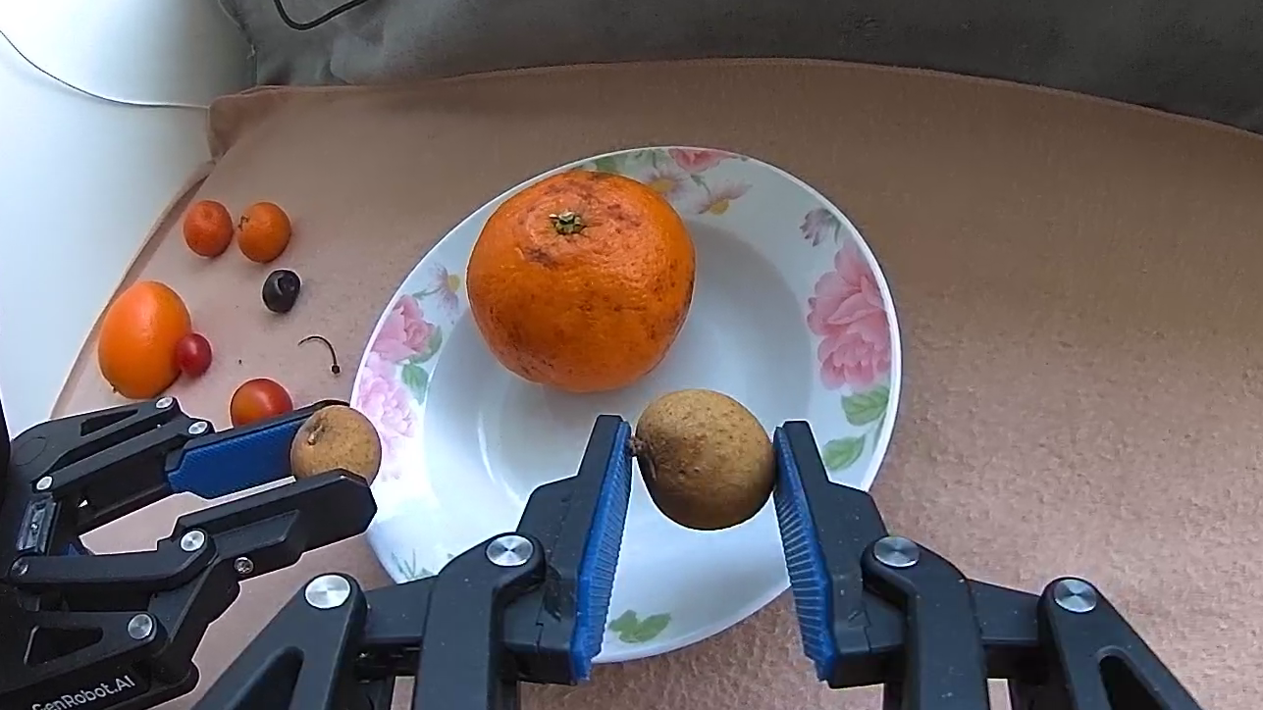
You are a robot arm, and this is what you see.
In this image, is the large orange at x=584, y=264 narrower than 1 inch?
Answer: no
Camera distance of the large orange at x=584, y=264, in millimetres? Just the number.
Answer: 163
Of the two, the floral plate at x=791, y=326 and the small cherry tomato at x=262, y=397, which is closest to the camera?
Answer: floral plate
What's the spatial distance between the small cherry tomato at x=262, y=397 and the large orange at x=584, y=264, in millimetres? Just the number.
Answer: 175
